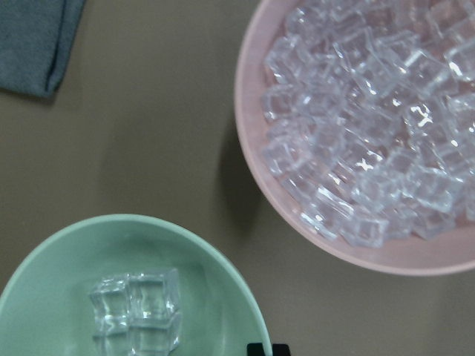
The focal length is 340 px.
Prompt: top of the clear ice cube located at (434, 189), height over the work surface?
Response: about 6.5 cm

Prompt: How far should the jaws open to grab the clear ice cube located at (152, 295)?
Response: about 2.6 cm

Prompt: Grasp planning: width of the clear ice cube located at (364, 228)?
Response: about 2.6 cm

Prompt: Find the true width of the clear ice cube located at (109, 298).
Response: about 1.8 cm

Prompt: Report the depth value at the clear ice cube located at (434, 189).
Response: about 21.9 cm

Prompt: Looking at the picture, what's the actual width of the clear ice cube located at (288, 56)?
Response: about 2.5 cm

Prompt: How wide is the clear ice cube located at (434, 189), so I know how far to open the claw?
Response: about 3.0 cm

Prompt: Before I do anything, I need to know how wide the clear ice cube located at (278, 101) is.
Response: about 2.2 cm

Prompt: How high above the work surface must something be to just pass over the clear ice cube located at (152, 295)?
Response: about 10.6 cm

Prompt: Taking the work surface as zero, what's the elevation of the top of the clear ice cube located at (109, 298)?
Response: about 11.0 cm

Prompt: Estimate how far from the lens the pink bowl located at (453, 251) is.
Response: about 19.8 cm

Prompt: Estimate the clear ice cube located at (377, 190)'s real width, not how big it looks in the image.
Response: about 2.8 cm

